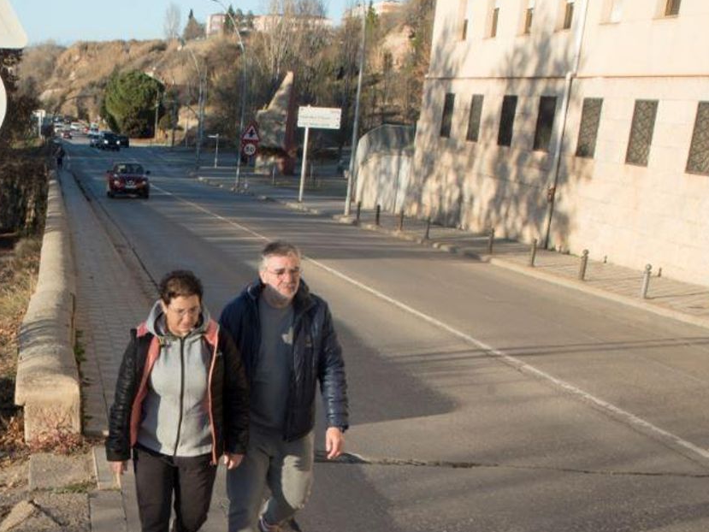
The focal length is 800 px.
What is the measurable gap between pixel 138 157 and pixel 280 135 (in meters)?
19.0

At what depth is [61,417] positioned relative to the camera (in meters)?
5.25

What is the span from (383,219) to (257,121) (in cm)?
3550

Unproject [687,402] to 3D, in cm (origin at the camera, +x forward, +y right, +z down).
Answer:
(816, 337, 138)

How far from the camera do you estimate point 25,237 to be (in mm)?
24357

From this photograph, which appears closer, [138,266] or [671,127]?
[138,266]

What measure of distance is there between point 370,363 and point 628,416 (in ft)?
8.88

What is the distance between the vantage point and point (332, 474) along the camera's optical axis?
5587 mm

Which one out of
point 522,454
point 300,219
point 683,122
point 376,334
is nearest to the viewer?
point 522,454

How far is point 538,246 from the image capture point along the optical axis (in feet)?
72.8

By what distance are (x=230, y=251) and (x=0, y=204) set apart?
562 inches

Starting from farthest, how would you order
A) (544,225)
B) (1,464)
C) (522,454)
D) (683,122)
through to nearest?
1. (544,225)
2. (683,122)
3. (522,454)
4. (1,464)

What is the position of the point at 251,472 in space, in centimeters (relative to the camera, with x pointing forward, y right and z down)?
(392, -50, 101)

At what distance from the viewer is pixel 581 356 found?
32.4 ft

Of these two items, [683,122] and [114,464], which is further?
[683,122]

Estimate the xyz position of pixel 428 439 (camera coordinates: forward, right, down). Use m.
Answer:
(6.46, 0.59, 1.39)

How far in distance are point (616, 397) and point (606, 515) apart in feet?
10.2

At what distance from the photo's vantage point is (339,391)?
4.03 metres

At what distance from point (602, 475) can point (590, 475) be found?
0.09m

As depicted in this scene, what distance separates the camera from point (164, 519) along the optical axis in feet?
12.3

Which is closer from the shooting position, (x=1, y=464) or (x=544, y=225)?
(x=1, y=464)

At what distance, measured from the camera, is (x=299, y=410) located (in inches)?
155

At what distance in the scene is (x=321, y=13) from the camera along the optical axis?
78.0 meters
